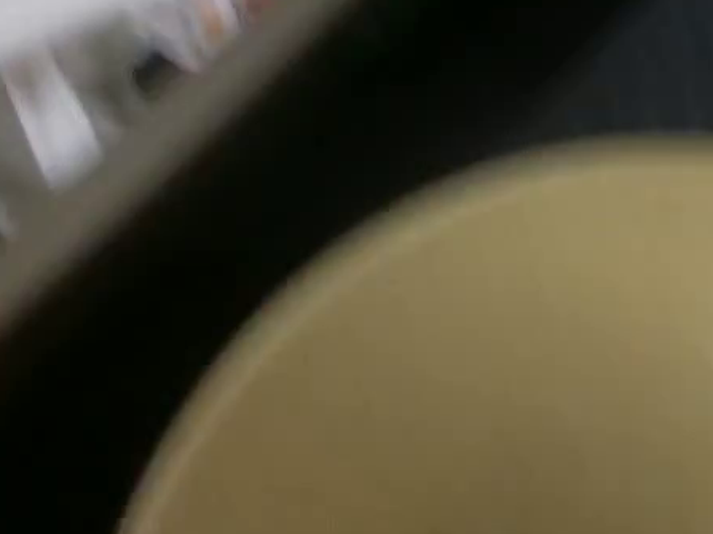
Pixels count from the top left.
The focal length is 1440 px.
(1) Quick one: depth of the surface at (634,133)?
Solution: Approx. 39.6 cm
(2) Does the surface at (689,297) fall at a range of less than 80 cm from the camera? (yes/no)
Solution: Yes
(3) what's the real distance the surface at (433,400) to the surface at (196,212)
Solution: Approx. 10.8 cm
